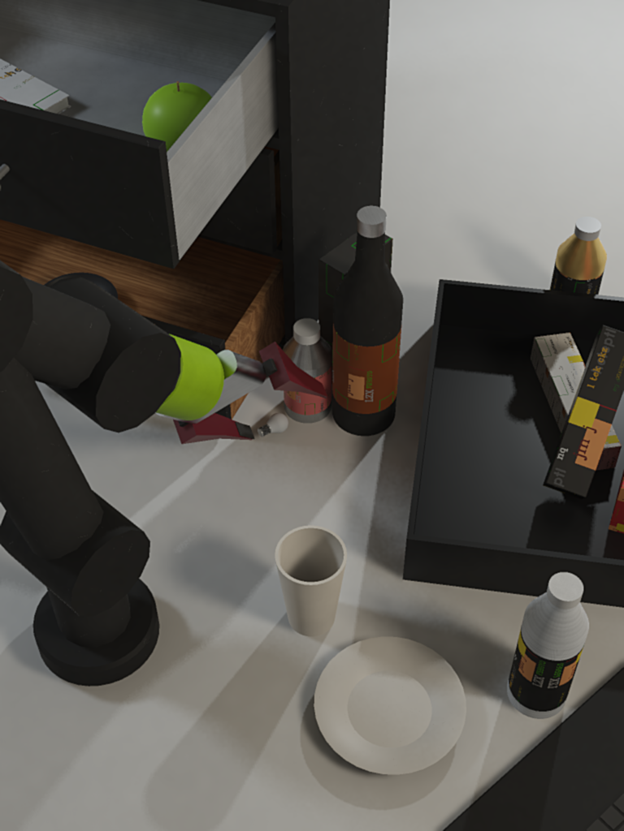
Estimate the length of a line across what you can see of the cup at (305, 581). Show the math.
True span ≈ 6.5 cm
Edge pixels: (281, 587), (343, 574)
Apparent span = √((343 - 281)² + (587 - 574)²) = 63 px
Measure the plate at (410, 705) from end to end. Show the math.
True span ≈ 14.7 cm
Edge pixels: (314, 705), (465, 705)
Apparent span = 465 - 314 = 151 px
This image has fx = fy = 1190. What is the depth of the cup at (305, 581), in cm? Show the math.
Depth = focal length × true span / apparent span = 1190 × 6.5 / 63 = 122.8 cm
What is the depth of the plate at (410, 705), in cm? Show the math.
Depth = focal length × true span / apparent span = 1190 × 14.7 / 151 = 115.8 cm
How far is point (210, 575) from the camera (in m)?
1.276
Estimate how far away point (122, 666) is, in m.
1.174
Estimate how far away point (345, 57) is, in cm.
133.5
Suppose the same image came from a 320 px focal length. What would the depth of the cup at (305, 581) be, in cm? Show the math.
Depth = focal length × true span / apparent span = 320 × 6.5 / 63 = 33.0 cm
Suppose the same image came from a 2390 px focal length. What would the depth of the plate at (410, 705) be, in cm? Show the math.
Depth = focal length × true span / apparent span = 2390 × 14.7 / 151 = 232.7 cm
